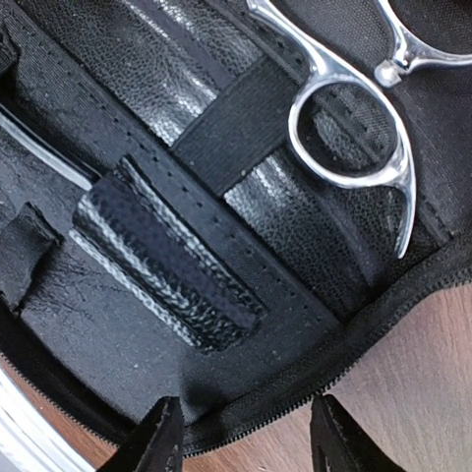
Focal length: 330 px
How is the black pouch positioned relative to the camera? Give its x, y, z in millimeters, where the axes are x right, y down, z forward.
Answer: (-33, -20, 78)
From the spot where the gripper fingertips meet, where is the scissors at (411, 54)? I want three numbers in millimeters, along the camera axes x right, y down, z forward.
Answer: (33, -91, -37)
